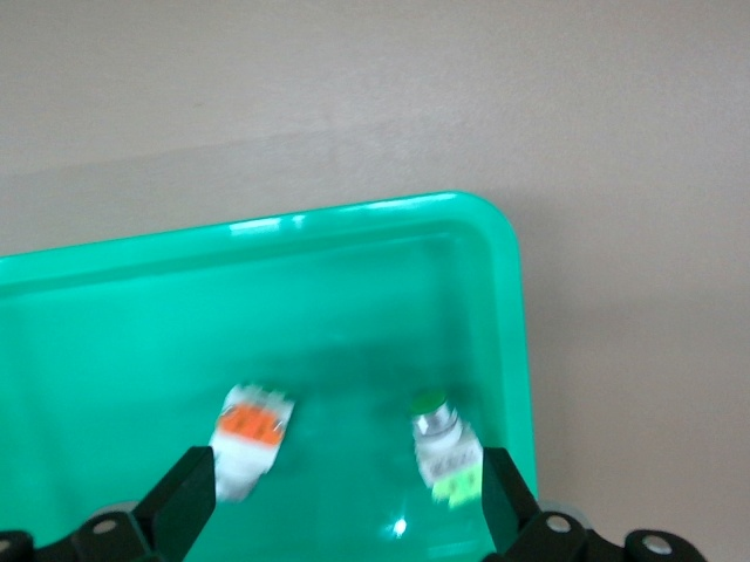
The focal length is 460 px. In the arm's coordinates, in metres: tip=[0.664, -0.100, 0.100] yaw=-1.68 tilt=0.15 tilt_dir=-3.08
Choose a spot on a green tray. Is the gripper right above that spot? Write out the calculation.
Green tray: at (353, 307)
Where the gripper would land: (356, 346)
Gap right in the image ≈ -0.002 m
Gap up in the image ≈ 0.025 m
Image right, in the arm's axes = (cos(yaw), sin(yaw)) = (cos(-1.68), sin(-1.68)) = (-0.109, -0.994)
Image up, in the arm's axes = (-sin(yaw), cos(yaw)) = (0.994, -0.109)
Move = gap right · image right + gap up · image up = -0.002 · (-0.109, -0.994) + 0.025 · (0.994, -0.109) = (0.025, -0.001) m
Target = tip + move = (0.664, -0.100) + (0.025, -0.001) = (0.689, -0.101) m
Length of the move = √(0.025² + (-0.001)²) = 0.025 m
Lined up (within 0.02 m)? 0.025 ≥ 0.02, so no
